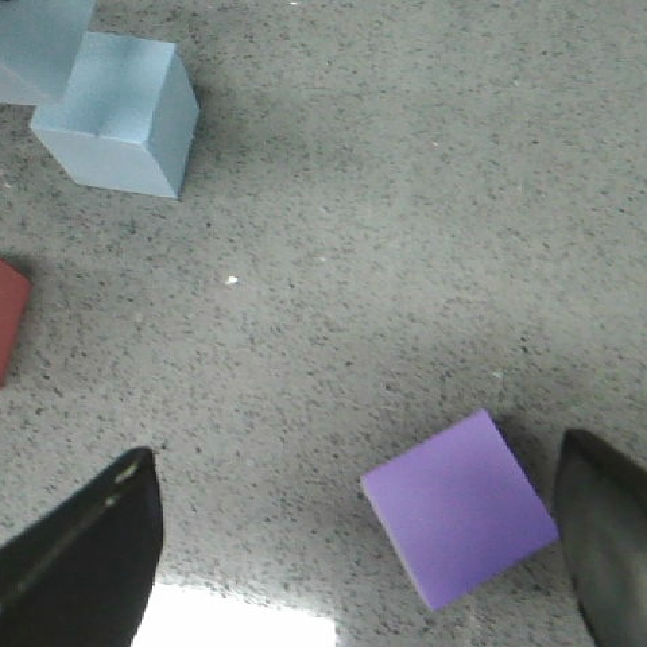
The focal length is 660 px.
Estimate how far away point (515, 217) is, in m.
0.381
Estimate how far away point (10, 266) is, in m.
0.345
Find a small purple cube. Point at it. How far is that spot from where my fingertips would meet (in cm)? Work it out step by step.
Where the fingertips would meet: pixel (370, 490), depth ≈ 11.7 cm
Small purple cube: pixel (460, 511), depth ≈ 27.4 cm
Forward = object depth - fingertip depth = 27.4 - 11.7 = 15.7 cm
Right of the fingertips ≈ 4.1 cm
Down from the fingertips ≈ 5.2 cm
Straight-line distance = √(forward² + right² + down²) = √(15.7² + 4.1² + 5.2²) = 17.0 cm
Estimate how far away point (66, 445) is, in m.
0.342
